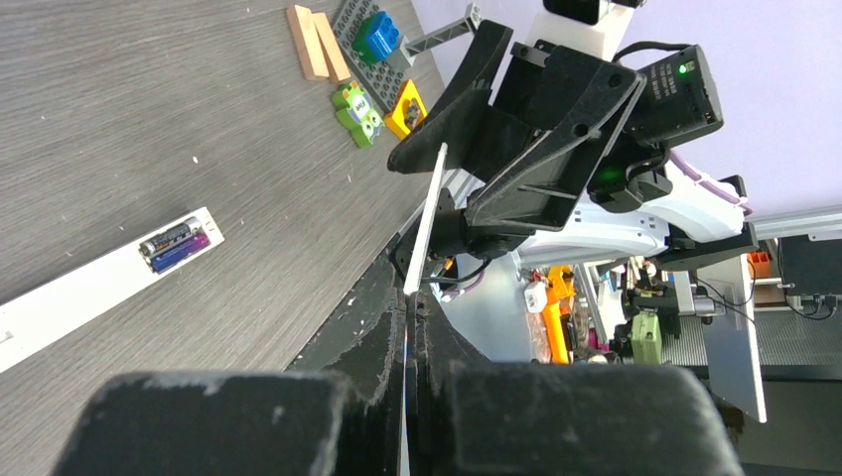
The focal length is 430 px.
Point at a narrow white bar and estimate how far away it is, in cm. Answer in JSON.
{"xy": [63, 304], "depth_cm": 23.8}
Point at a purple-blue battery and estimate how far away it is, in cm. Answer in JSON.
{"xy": [162, 262], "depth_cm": 28.8}
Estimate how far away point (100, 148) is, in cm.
28.6
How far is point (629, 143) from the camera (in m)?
0.35
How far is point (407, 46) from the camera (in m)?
0.58
